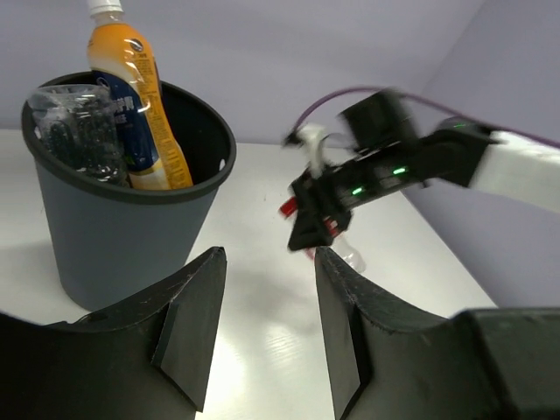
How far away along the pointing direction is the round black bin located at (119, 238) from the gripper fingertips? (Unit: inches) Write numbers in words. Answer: Four inches.
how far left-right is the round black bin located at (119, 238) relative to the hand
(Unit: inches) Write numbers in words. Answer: Six inches left.
